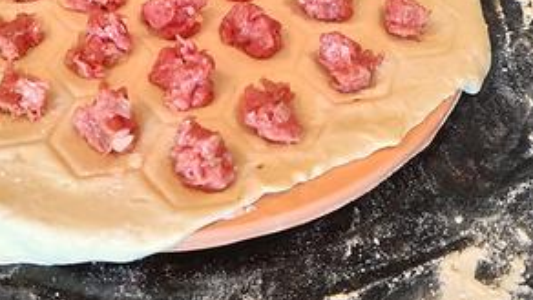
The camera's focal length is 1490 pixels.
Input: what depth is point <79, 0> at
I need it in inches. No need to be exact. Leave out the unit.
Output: 28
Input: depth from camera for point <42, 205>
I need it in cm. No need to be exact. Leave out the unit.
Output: 62
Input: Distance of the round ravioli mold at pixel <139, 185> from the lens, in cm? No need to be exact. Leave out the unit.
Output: 63
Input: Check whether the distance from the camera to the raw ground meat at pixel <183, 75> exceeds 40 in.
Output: Nope
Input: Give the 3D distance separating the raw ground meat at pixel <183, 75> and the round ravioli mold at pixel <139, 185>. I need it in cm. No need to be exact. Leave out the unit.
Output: 6
